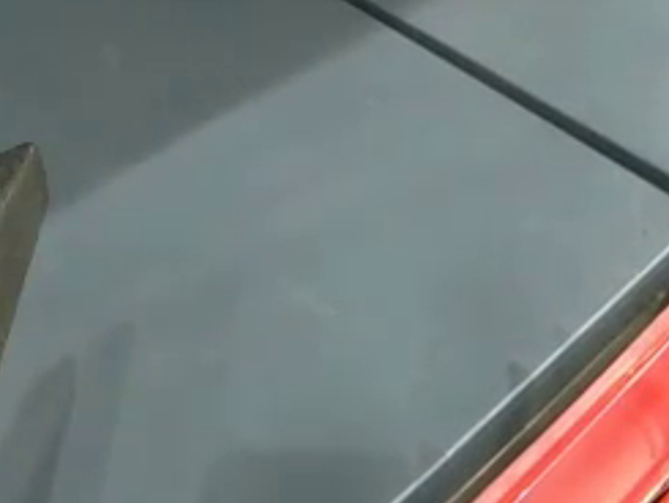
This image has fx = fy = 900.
Along the viewing direction, how far away is point (80,58)?
Answer:
0.271 m or so.
Tell me the distance between the camera and point (356,6).
Answer:
I'd say 0.296 m.
How far does point (326,17) lie from the point of view of this shot?
Answer:
Maybe 0.290 m.
Depth estimate for point (555,351), please.
Answer:
The camera is 0.211 m from point (555,351).
the depth at point (364,288)?
Answer:
Estimated at 0.220 m.
How much is the distance from point (364,288) to point (80,58)?
Answer:
Somewhere around 0.120 m.
